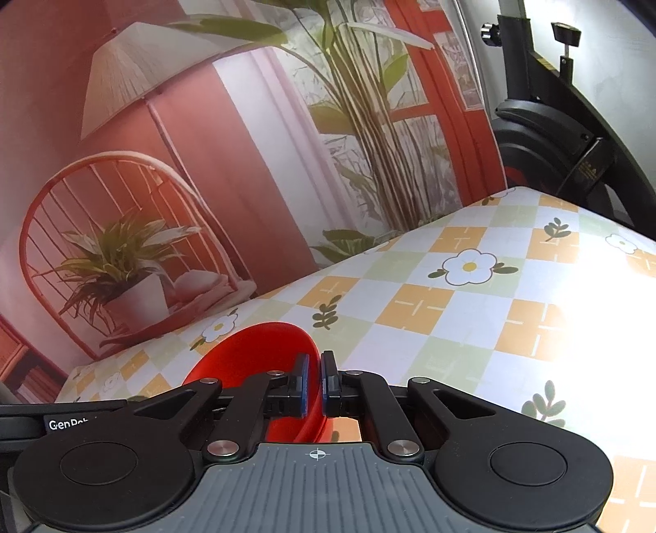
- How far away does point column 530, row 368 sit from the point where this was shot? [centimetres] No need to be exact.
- 18 centimetres.
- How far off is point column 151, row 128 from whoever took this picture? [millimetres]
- 390 millimetres.
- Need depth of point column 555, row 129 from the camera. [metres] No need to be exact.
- 0.40 metres.
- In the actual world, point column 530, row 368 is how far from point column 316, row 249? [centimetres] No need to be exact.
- 43 centimetres.
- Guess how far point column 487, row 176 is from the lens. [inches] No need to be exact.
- 20 inches.
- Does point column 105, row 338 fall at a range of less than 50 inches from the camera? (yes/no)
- Yes.
